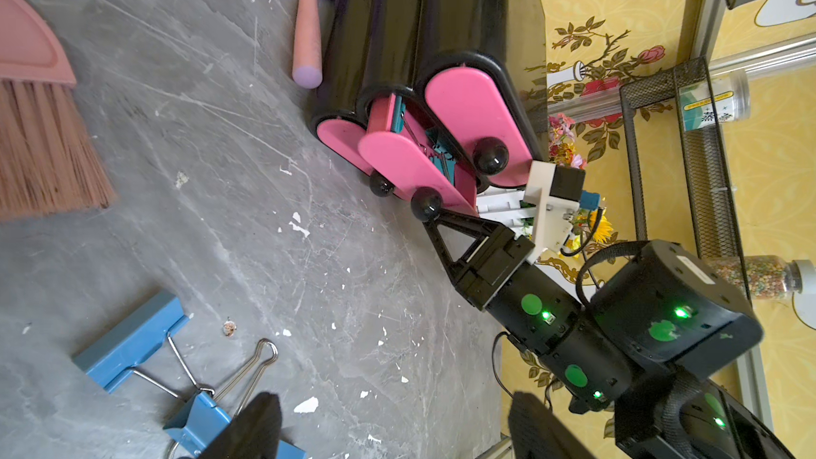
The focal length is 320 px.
Operator: Suppose the pink hand broom seen at (15, 162) gets flicked horizontally so it crosses the whole picture before leaving. Does it go right or left?
Robot: right
Operator: Seen from the wrist camera, if the arm fetches the pink hand broom seen at (15, 162) and brings it back to the gripper's starting point, is the trip back a move to the left?
Robot: no
